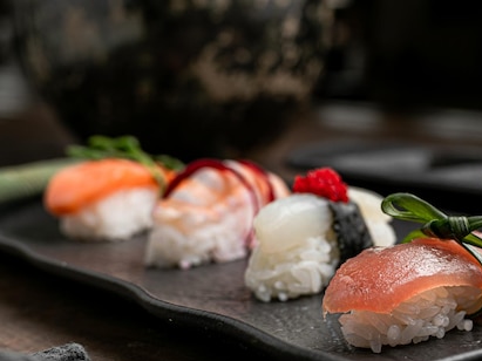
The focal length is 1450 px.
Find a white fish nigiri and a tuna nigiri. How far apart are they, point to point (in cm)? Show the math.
White fish nigiri: pixel (311, 242), depth ~ 45.4 cm
Tuna nigiri: pixel (435, 276), depth ~ 39.1 cm
Difference across the image ~ 3.7 cm
Depth difference = 45.4 - 39.1 = 6.3 cm
Distance = sqrt(difference across the image**2 + depth difference**2) = sqrt(3.7**2 + 6.3**2) = 7.3 cm
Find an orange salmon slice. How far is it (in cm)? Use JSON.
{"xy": [421, 273], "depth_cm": 39.0}
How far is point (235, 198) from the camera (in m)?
0.509
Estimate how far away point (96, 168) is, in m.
0.547
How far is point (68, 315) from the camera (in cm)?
44.7
